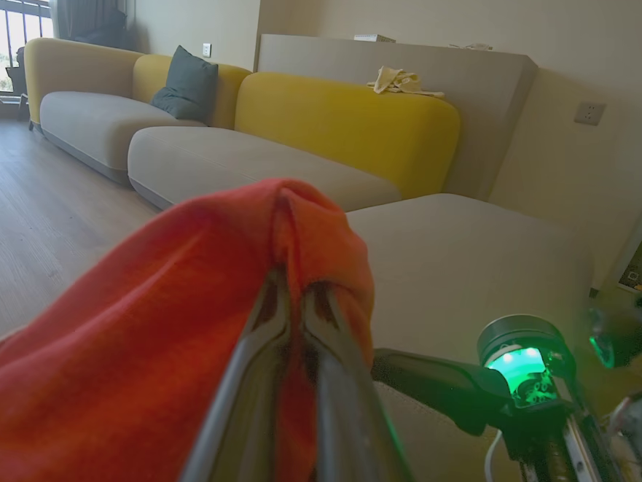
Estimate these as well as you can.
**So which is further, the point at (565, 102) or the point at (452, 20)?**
The point at (452, 20) lies farther out.

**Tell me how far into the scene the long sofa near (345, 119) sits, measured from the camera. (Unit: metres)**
1.51 m from the camera.

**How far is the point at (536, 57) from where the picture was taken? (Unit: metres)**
It's about 1.44 m away.

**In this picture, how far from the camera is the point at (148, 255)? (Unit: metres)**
Roughly 0.10 m from the viewpoint.

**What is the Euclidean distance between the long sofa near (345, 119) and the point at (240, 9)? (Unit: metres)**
That's roughly 1.33 m.

